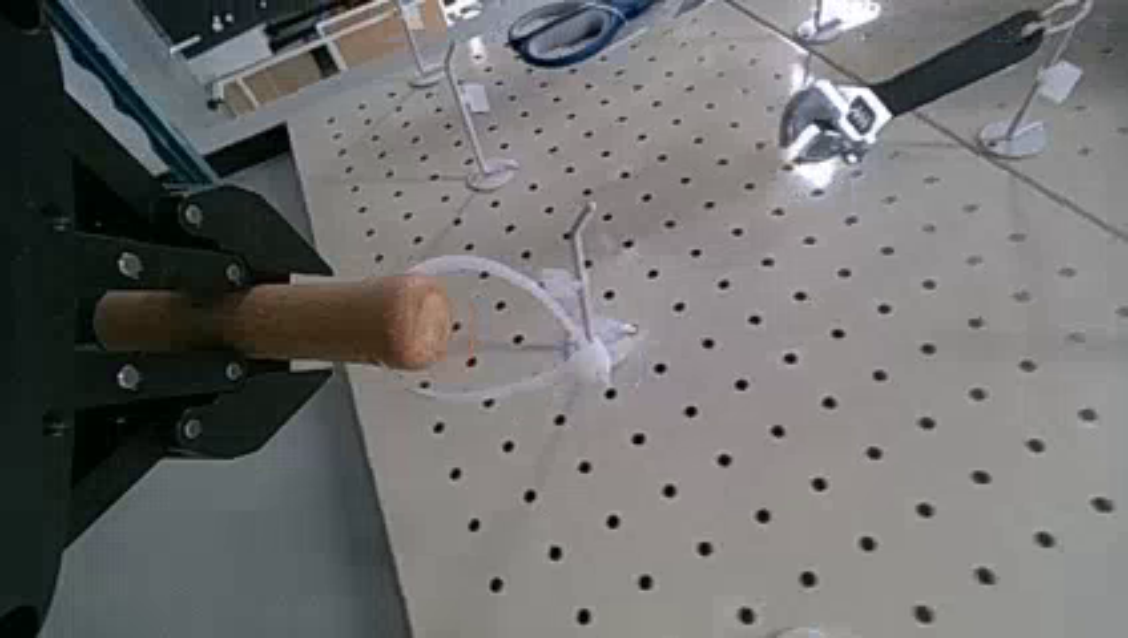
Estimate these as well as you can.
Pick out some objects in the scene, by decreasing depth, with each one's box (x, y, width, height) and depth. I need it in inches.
- white pegboard hook: [396, 0, 48, 88]; 20.5 in
- white pegboard hook: [442, 40, 77, 151]; 16.3 in
- white pegboard: [293, 5, 835, 633]; 10.5 in

